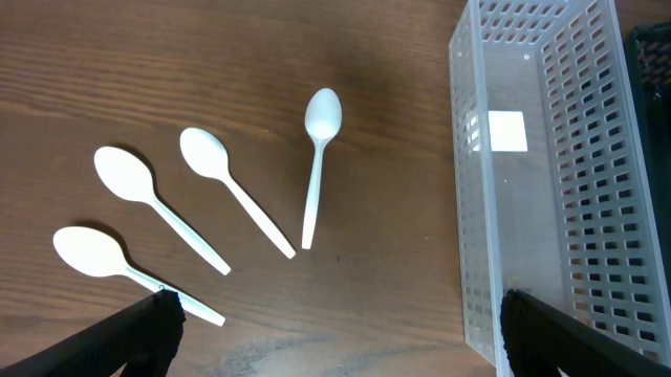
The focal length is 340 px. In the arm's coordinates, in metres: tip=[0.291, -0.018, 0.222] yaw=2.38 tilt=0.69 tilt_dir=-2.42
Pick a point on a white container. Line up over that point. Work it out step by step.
White container: at (558, 230)
Going straight down, the gripper lands at: (319, 281)
Gap right in the picture ≈ 0.240 m
Gap up in the picture ≈ 0.049 m
Picture right, in the arm's axes = (cos(yaw), sin(yaw)) = (cos(2.38), sin(2.38)) = (-0.724, 0.690)
Picture up, in the arm's axes = (-sin(yaw), cos(yaw)) = (-0.690, -0.724)
Move = gap right × picture right + gap up × picture up = 0.240 × (-0.724, 0.690) + 0.049 × (-0.690, -0.724) = (-0.208, 0.130) m
Target = tip + move = (0.291, -0.018) + (-0.208, 0.130) = (0.083, 0.112) m
Distance to move = √((-0.208)² + 0.130²) = 0.245 m
Lined up to begin with (within 0.02 m)? 0.245 ≥ 0.02, so no
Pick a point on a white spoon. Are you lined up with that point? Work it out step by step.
White spoon: at (124, 173)
Going straight down, the gripper lands at: (319, 281)
Gap right in the picture ≈ -0.190 m
Gap up in the picture ≈ 0.099 m
Picture right, in the arm's axes = (cos(yaw), sin(yaw)) = (cos(2.38), sin(2.38)) = (-0.724, 0.690)
Picture up, in the arm's axes = (-sin(yaw), cos(yaw)) = (-0.690, -0.724)
Move = gap right × picture right + gap up × picture up = -0.190 × (-0.724, 0.690) + 0.099 × (-0.690, -0.724) = (0.069, -0.203) m
Target = tip + move = (0.291, -0.018) + (0.069, -0.203) = (0.360, -0.221) m
Distance to move = √(0.069² + (-0.203)²) = 0.214 m
Lined up (within 0.02 m)? 0.214 ≥ 0.02, so no
